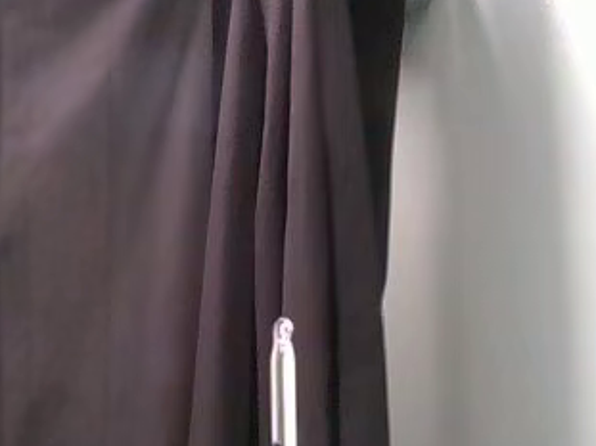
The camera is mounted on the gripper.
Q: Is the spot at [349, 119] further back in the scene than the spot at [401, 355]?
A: No
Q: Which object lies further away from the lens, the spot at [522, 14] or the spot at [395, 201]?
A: The spot at [395, 201]
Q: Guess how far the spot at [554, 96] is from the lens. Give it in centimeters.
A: Roughly 107.8 cm
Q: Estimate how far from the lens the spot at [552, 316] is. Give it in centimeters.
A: Roughly 104.4 cm
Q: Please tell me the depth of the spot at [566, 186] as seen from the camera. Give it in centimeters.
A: Roughly 104.1 cm
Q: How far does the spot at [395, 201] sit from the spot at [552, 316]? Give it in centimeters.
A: Roughly 51.3 cm
